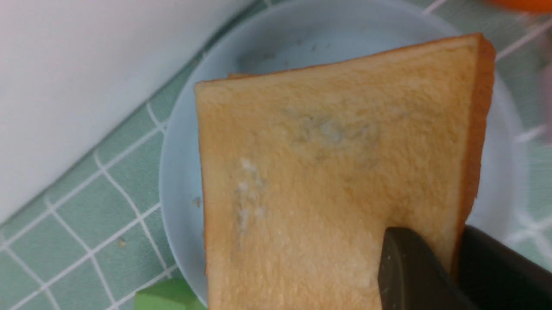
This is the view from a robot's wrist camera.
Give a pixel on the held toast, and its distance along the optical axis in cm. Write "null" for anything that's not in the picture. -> (x=328, y=172), 13.7 centimeters
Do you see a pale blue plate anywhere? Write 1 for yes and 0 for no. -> 1
